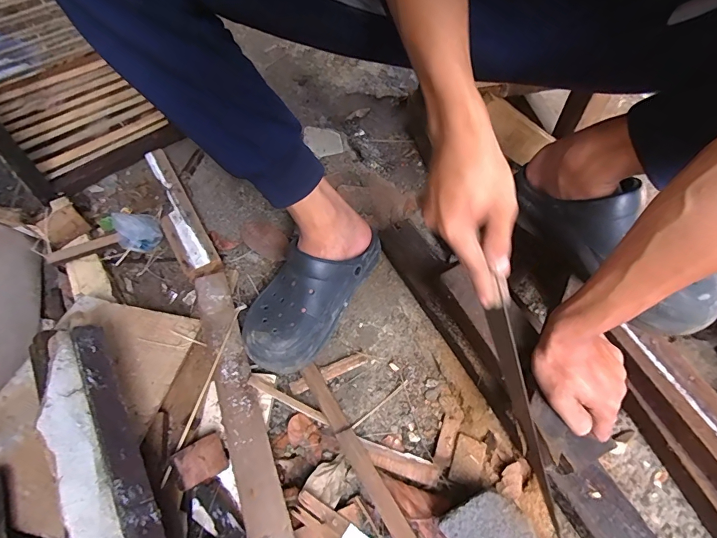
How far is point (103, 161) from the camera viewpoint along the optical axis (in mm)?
743

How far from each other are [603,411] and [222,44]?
1.744 ft

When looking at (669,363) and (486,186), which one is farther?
(669,363)

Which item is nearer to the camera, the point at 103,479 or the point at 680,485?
the point at 103,479

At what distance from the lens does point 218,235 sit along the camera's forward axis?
2.259 ft

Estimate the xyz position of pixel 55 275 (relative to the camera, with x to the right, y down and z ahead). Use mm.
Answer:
(-484, 10, 642)

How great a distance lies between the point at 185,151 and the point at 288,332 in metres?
0.49

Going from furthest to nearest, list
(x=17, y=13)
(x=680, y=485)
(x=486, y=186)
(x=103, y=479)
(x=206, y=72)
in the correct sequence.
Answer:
(x=17, y=13)
(x=680, y=485)
(x=206, y=72)
(x=103, y=479)
(x=486, y=186)

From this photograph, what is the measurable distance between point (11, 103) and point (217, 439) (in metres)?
0.74

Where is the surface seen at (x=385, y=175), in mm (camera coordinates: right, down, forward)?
(52, -180, 775)

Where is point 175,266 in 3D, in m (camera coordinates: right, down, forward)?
(-0.302, -0.004, 0.662)

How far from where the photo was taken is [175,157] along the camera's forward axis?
0.78 m

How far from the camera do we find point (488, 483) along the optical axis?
1.659 ft

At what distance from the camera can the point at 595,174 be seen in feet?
1.42

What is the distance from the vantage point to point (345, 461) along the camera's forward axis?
50.1 cm

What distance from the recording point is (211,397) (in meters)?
0.53

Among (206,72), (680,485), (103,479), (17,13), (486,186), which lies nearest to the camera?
(486,186)

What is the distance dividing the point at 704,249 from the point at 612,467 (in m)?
0.35

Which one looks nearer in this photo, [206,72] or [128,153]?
[206,72]

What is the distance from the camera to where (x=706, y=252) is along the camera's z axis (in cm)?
27.9

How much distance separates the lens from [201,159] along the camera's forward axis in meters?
0.78

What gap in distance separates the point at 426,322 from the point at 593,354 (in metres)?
0.24

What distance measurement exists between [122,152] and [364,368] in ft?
2.00
